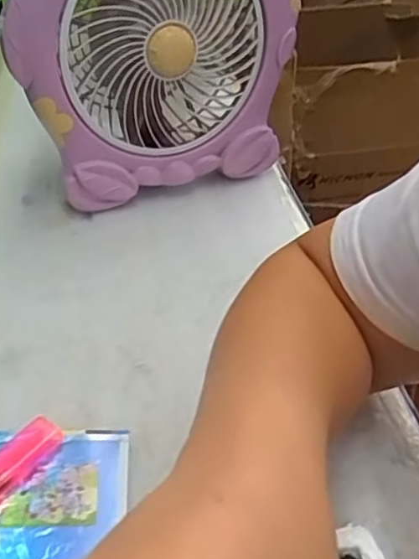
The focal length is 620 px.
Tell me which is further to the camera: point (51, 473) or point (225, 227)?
point (225, 227)

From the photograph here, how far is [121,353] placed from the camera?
0.425 meters

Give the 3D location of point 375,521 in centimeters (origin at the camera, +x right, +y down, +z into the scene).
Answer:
(8.3, 12.3, 33.8)

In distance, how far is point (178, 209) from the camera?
0.568 m

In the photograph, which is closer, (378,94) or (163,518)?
(163,518)

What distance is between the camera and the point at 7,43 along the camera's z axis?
0.452 metres

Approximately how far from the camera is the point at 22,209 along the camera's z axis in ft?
1.825

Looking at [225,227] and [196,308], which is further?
[225,227]

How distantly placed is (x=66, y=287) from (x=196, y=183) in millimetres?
172

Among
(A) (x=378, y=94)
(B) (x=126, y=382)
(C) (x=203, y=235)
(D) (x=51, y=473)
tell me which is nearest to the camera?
(D) (x=51, y=473)

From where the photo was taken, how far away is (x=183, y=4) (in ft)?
1.654

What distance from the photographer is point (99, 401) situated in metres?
0.394

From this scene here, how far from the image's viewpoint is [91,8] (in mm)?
468

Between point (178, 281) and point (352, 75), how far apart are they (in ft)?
3.134

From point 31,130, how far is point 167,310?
13.11 inches

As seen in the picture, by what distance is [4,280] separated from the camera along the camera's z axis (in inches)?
18.91

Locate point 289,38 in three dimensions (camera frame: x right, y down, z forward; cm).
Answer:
(7.3, -21.9, 55.7)

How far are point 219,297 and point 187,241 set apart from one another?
0.081 metres

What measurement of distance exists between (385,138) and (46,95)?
105.6 centimetres

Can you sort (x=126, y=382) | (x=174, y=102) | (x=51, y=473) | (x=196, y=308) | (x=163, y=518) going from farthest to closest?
(x=174, y=102)
(x=196, y=308)
(x=126, y=382)
(x=51, y=473)
(x=163, y=518)

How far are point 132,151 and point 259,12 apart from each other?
167 mm

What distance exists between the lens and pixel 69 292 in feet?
1.551

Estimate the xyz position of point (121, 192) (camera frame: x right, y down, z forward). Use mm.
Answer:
(-78, -78, 546)
